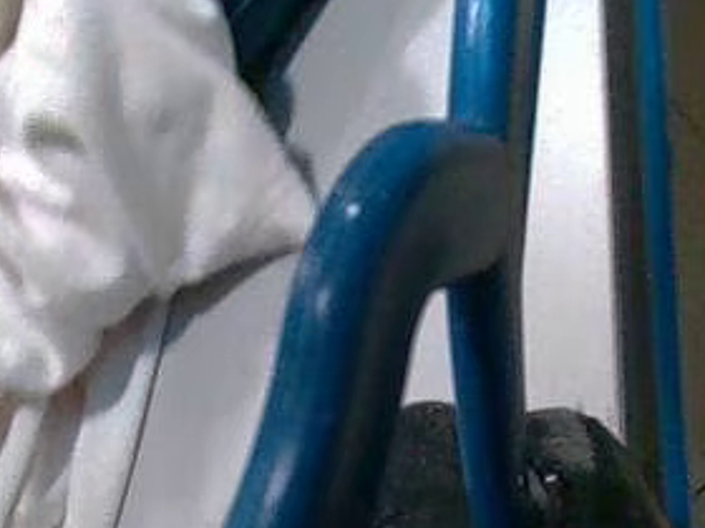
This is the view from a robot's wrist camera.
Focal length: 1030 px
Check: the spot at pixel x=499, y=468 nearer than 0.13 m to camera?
yes
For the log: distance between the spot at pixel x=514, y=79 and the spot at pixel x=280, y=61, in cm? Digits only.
20.5
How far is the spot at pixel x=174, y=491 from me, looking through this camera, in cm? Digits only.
26.0
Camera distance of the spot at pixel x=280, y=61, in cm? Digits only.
26.5
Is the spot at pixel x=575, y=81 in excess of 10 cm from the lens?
yes
